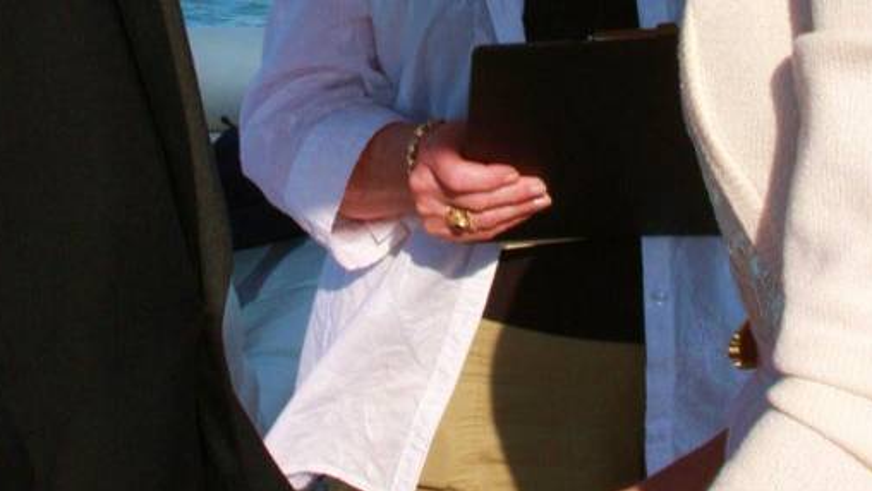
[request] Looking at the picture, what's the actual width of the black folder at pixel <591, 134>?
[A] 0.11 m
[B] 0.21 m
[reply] B
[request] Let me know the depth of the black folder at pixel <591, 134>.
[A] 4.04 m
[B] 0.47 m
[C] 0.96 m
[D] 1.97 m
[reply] D
